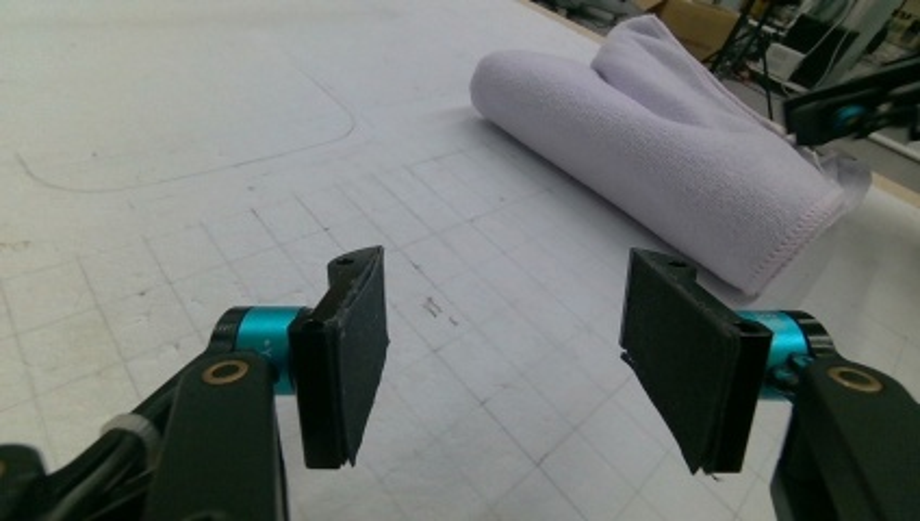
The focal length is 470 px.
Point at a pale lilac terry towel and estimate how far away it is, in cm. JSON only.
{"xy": [636, 124], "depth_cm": 22.2}
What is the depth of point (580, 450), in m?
0.145
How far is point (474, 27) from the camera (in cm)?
42.9
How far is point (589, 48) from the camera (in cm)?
46.0
